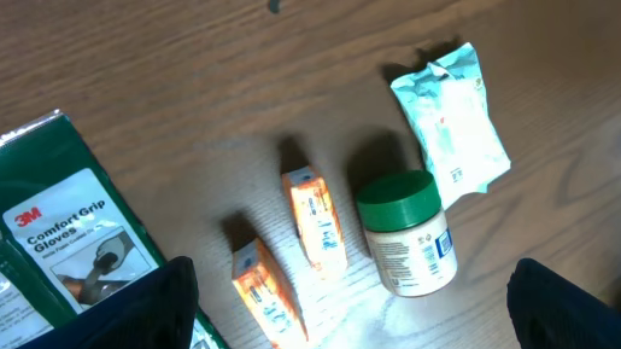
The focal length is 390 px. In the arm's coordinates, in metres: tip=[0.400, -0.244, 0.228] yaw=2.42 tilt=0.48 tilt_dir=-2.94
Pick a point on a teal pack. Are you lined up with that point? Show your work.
Teal pack: at (439, 92)
Going straight down, the gripper lands at: (261, 159)
Error right in the image: about 0.142 m
Error up in the image: about 0.056 m
Image right, in the arm's axes = (cos(yaw), sin(yaw)) = (cos(2.42), sin(2.42)) = (-0.751, 0.661)
Image up, in the arm's axes = (-sin(yaw), cos(yaw)) = (-0.661, -0.751)
Move = error right * image right + error up * image up = 0.142 * (-0.751, 0.661) + 0.056 * (-0.661, -0.751) = (-0.144, 0.052) m
Target = tip + move = (0.400, -0.244) + (-0.144, 0.052) = (0.256, -0.192) m
Length of the move = sqrt((-0.144)^2 + 0.052^2) = 0.153 m
Lined up (within 0.02 m)? 0.153 >= 0.02, so no
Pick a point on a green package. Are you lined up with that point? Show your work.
Green package: at (59, 244)
Going straight down, the gripper lands at: (261, 159)
Error right in the image: about -0.140 m
Error up in the image: about -0.054 m
Image right, in the arm's axes = (cos(yaw), sin(yaw)) = (cos(2.42), sin(2.42)) = (-0.751, 0.661)
Image up, in the arm's axes = (-sin(yaw), cos(yaw)) = (-0.661, -0.751)
Move = error right * image right + error up * image up = -0.140 * (-0.751, 0.661) + (-0.054) * (-0.661, -0.751) = (0.141, -0.052) m
Target = tip + move = (0.400, -0.244) + (0.141, -0.052) = (0.541, -0.296) m
Length of the move = sqrt(0.141^2 + (-0.052)^2) = 0.150 m
Lined up (within 0.02 m)? 0.150 >= 0.02, so no
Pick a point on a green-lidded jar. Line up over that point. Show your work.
Green-lidded jar: at (399, 201)
Going straight down, the gripper lands at: (261, 159)
Error right in the image: about 0.093 m
Error up in the image: about -0.024 m
Image right, in the arm's axes = (cos(yaw), sin(yaw)) = (cos(2.42), sin(2.42)) = (-0.751, 0.661)
Image up, in the arm's axes = (-sin(yaw), cos(yaw)) = (-0.661, -0.751)
Move = error right * image right + error up * image up = 0.093 * (-0.751, 0.661) + (-0.024) * (-0.661, -0.751) = (-0.054, 0.079) m
Target = tip + move = (0.400, -0.244) + (-0.054, 0.079) = (0.346, -0.165) m
Length of the move = sqrt((-0.054)^2 + 0.079^2) = 0.096 m
Lined up before the move (within 0.02 m)? 0.096 >= 0.02, so no
